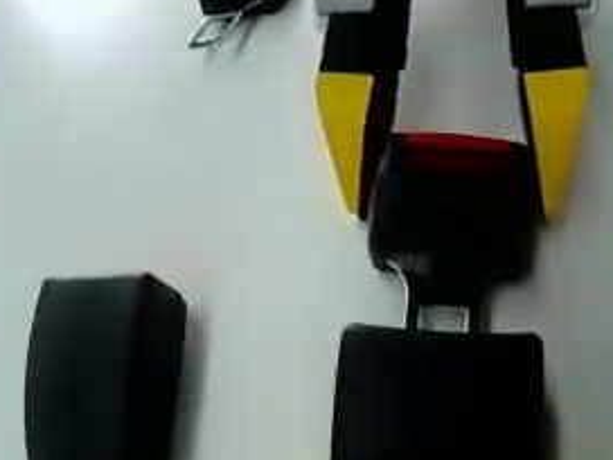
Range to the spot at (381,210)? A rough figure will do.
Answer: 14 centimeters
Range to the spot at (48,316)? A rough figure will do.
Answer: 14 centimeters
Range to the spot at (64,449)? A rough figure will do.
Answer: 12 centimeters
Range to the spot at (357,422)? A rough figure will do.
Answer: 10 centimeters
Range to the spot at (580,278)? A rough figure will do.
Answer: 13 centimeters
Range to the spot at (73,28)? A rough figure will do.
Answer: 31 centimeters
